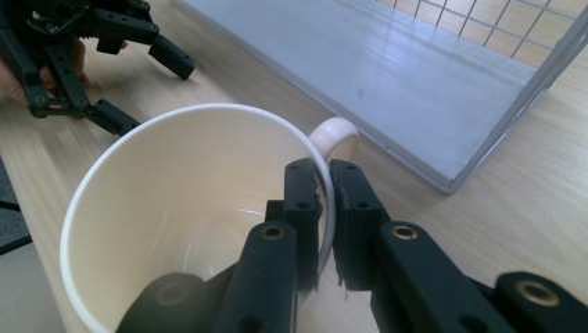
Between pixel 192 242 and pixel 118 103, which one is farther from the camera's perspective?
pixel 118 103

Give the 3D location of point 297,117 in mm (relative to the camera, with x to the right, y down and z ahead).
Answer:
(3, -42, 259)

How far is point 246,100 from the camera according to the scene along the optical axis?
0.274 metres

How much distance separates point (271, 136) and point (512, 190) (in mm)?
180

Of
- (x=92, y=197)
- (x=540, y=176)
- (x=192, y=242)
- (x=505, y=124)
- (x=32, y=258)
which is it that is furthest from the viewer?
(x=32, y=258)

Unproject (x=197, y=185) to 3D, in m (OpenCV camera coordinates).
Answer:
(-0.054, 0.011, 0.171)

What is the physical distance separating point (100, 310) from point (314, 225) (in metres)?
0.066

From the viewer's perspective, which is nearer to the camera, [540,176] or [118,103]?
[540,176]

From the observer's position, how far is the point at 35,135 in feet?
0.839

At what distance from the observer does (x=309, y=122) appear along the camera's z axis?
0.254 metres

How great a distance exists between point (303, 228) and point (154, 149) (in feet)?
0.303

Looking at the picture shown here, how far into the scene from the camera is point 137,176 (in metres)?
0.134

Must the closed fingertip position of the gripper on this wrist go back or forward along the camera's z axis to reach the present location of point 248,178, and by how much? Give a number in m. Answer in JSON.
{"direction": "forward", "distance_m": 0.064}

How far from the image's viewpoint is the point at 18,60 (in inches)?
7.71

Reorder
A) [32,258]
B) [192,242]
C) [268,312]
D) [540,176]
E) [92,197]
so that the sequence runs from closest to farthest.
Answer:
[268,312], [92,197], [192,242], [540,176], [32,258]

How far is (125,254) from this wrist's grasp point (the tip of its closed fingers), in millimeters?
83

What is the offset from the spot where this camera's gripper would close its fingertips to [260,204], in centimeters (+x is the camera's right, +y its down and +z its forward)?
(-2.9, 1.7, 7.4)

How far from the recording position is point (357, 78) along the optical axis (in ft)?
0.862

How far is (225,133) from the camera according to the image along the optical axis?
6.05 inches

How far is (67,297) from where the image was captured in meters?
0.176

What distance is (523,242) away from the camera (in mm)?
188

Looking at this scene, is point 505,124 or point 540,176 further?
point 540,176

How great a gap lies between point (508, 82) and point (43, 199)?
0.377 metres

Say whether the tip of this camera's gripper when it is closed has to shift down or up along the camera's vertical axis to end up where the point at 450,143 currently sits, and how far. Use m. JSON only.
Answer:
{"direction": "up", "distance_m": 0.023}

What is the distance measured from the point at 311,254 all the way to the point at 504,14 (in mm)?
403

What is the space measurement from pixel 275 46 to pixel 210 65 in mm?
69

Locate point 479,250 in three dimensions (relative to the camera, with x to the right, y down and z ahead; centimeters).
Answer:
(11.5, 5.2, 18.6)
